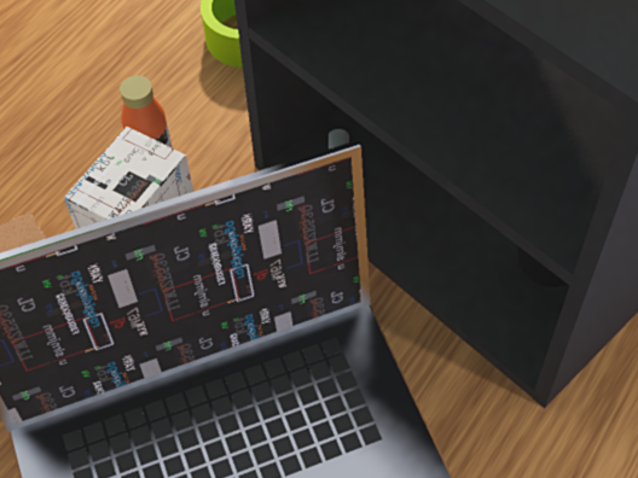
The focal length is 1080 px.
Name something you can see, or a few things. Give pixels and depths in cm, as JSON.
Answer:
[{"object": "laptop", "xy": [207, 373], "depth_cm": 99.8}]

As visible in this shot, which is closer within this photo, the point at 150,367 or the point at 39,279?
the point at 39,279

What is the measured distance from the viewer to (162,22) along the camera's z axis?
4.138 ft

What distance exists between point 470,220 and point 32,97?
505 mm

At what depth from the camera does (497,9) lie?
0.68m

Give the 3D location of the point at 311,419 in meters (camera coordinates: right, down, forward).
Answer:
(-0.007, 0.163, 0.969)

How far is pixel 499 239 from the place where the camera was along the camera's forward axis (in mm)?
1067

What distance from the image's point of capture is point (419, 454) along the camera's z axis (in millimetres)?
949

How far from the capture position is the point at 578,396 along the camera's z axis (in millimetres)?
988

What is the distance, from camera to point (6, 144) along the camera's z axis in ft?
3.83

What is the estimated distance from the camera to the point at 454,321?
101.8cm

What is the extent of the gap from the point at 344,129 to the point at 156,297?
33.2cm

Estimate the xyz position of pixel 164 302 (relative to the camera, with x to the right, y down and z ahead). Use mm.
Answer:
(-131, 54, 922)

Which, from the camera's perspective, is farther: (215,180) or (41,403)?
(215,180)

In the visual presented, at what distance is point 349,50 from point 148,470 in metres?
0.41

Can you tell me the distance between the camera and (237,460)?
0.95m

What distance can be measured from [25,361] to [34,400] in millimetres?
56
